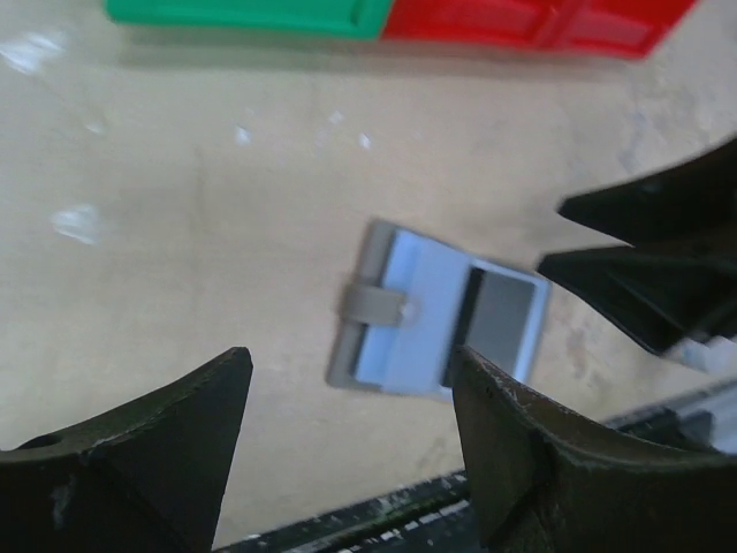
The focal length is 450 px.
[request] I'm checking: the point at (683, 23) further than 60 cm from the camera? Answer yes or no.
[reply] no
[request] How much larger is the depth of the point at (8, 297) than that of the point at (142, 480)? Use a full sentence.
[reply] The front-to-back separation from the point at (142, 480) back to the point at (8, 297) is 10.9 cm.
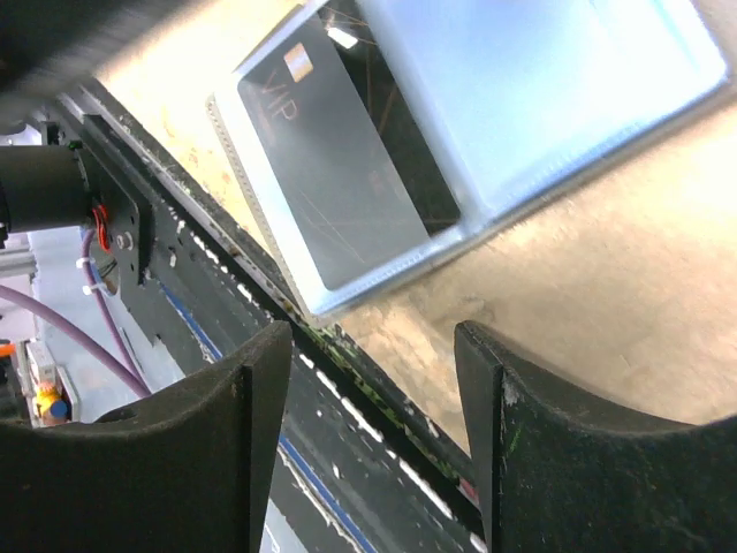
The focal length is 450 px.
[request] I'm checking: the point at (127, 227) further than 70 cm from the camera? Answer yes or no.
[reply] no
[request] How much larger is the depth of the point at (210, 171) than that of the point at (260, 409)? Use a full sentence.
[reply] The front-to-back separation from the point at (260, 409) back to the point at (210, 171) is 14.0 cm.
